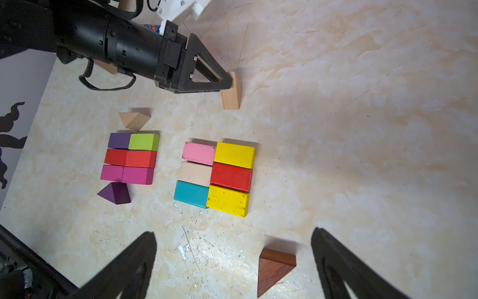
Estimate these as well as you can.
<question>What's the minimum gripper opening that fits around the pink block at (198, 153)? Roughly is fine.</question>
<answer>About 3 centimeters.</answer>
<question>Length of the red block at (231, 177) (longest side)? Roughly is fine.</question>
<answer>About 6 centimeters.</answer>
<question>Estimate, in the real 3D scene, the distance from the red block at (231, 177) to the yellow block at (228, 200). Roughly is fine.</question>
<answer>About 3 centimeters.</answer>
